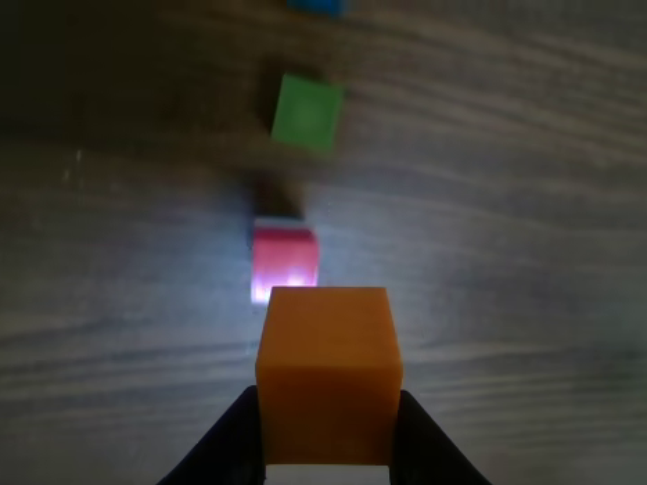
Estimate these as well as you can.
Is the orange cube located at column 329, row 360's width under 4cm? yes
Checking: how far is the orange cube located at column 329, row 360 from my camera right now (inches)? 3in
